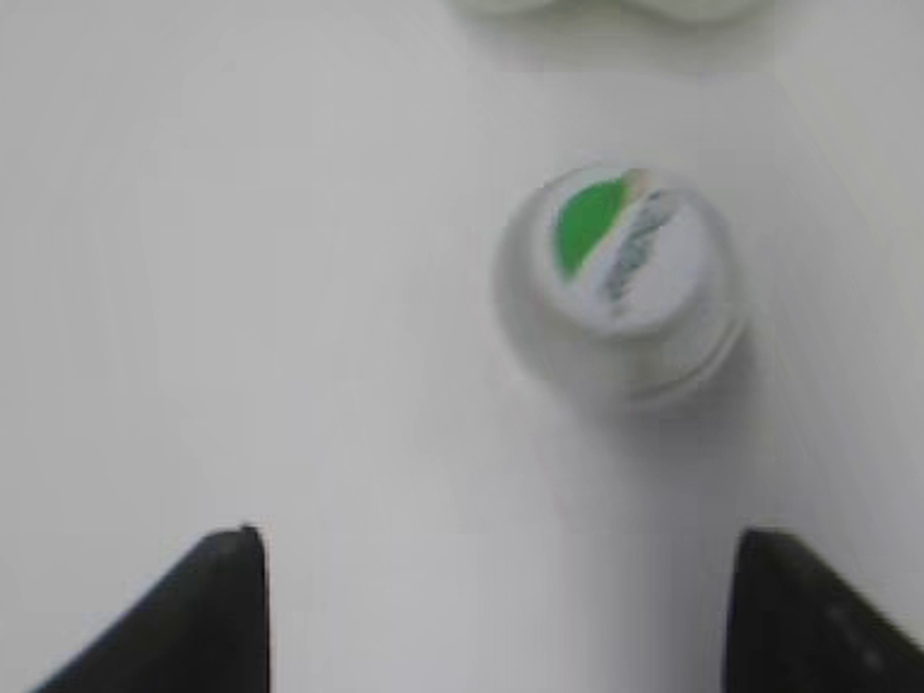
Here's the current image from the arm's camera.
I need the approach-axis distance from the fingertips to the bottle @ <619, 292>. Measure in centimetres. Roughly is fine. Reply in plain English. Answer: Depth-wise, along the approach, the bottle @ <619, 292> lies in front of the fingers by 13 cm.
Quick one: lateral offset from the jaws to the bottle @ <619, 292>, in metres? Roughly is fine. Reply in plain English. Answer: Centering the tool tip on the bottle @ <619, 292> calls for a sideways translation of 0.03 m to the right.
